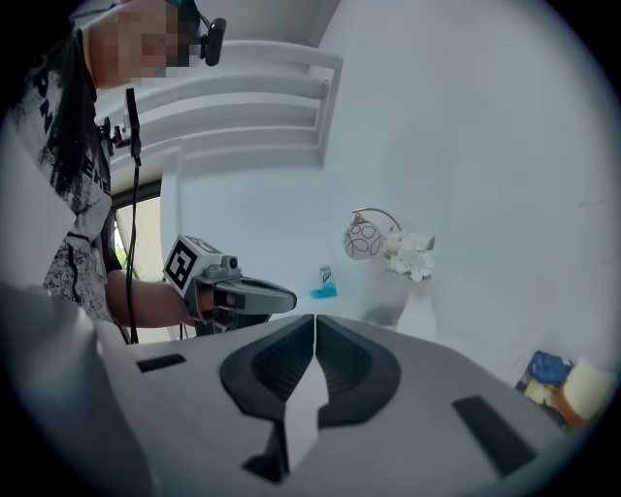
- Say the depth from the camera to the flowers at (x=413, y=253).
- 24.5 centimeters
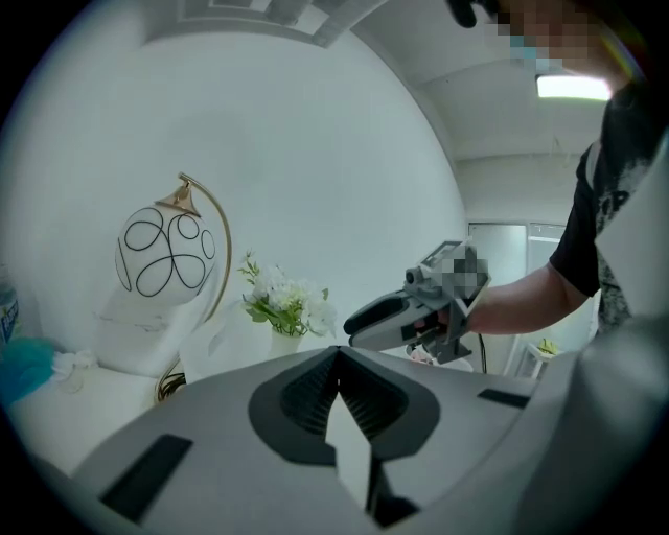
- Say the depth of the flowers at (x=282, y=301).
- 20.9 centimeters
